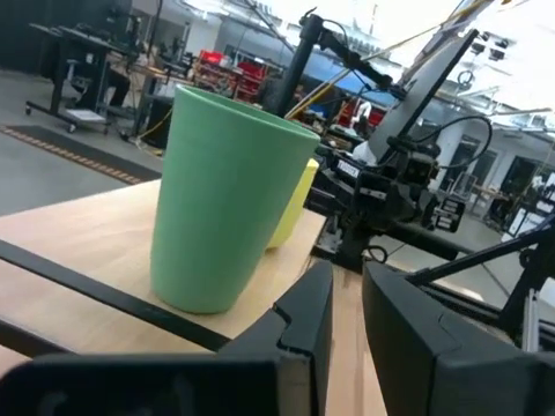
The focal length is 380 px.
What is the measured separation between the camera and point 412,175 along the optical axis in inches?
25.20

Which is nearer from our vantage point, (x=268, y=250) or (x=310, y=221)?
(x=268, y=250)

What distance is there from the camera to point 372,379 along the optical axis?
46.3 cm

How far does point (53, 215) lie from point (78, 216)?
0.051ft

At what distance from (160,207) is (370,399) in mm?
352

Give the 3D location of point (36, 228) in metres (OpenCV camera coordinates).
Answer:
(-0.161, 0.014, 0.267)

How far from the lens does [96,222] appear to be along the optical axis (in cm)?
30.0

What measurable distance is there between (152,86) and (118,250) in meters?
4.410

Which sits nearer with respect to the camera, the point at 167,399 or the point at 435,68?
the point at 167,399

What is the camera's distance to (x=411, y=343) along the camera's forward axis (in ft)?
0.212

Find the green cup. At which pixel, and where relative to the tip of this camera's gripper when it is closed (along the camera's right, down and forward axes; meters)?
(230, 198), offset (-0.045, -0.025, 0.093)

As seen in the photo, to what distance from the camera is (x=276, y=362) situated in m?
0.035

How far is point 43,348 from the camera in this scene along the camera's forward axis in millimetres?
183

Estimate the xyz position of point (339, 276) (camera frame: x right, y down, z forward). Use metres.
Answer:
(0.121, 0.133, 0.717)

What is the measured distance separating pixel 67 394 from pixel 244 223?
0.172 meters

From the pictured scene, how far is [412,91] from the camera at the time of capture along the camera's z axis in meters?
1.180

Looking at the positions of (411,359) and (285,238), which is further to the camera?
(285,238)

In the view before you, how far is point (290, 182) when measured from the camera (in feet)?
0.693
